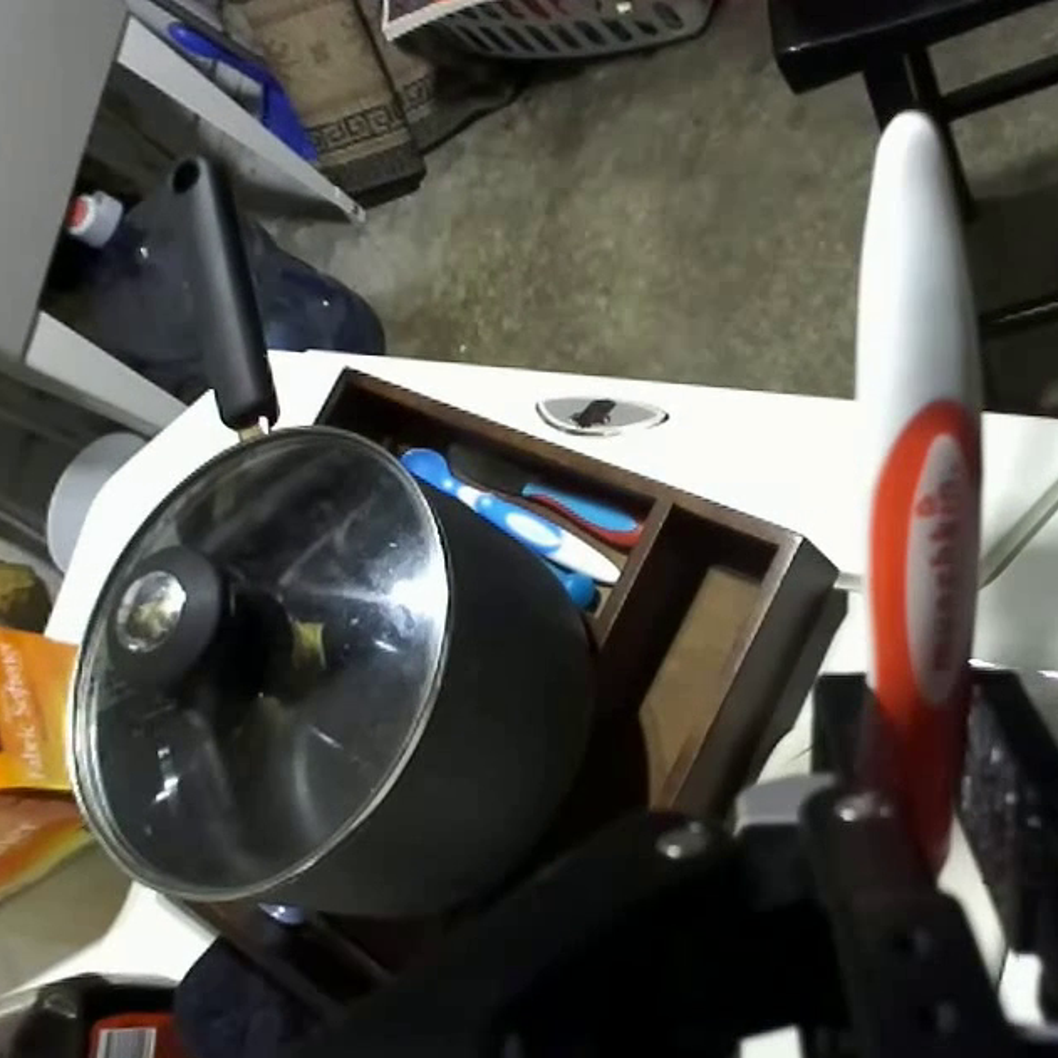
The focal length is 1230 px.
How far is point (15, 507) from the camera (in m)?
2.166
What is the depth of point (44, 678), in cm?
68.9
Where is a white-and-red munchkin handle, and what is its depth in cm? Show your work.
Pixel: (919, 371)
Opposite edges: (869, 492), (979, 491)
Span in the image = √((979 - 869)² + (492 - 491)²) = 110 px
Physical span ≈ 1.4 cm
Depth = focal length × physical span / span in the image = 1230 × 1.4 / 110 = 15.7 cm
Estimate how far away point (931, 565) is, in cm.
15.3
